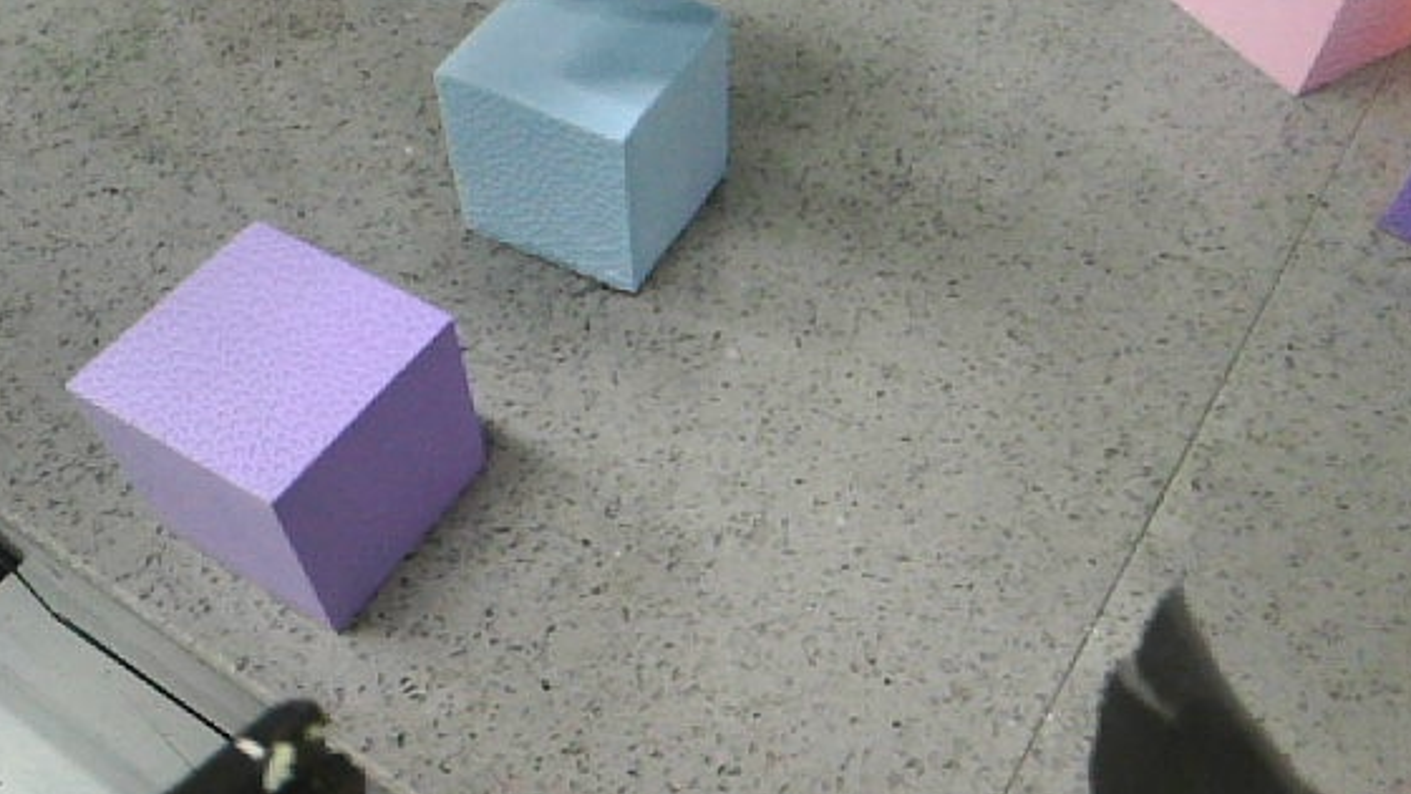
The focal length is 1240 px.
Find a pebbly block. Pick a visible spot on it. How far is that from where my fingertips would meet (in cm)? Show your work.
Where the fingertips would meet: at (724, 782), depth: about 11.7 cm
Pebbly block: at (585, 112), depth: about 32.5 cm
Forward = object depth - fingertip depth = 32.5 - 11.7 = 20.8 cm
Right of the fingertips: about -3.1 cm
Down from the fingertips: about -11.8 cm
Total distance = sqrt(forward^2 + right^2 + down^2) = sqrt(20.8^2 + (-3.1)^2 + (-11.8)^2) = 24.1 cm
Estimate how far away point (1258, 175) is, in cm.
39.6
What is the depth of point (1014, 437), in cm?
33.7
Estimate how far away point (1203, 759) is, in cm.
9.5
